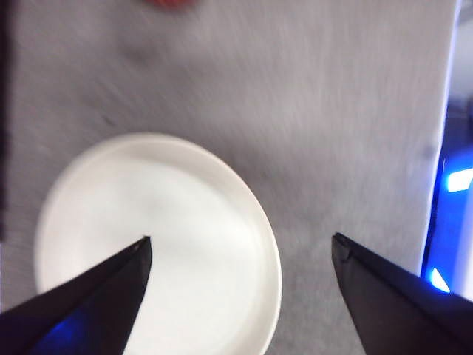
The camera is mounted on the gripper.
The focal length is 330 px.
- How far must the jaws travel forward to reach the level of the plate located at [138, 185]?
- 14 cm.
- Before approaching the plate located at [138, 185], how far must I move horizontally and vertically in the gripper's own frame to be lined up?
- 8 cm to the left and 3 cm down.
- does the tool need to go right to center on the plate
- No.
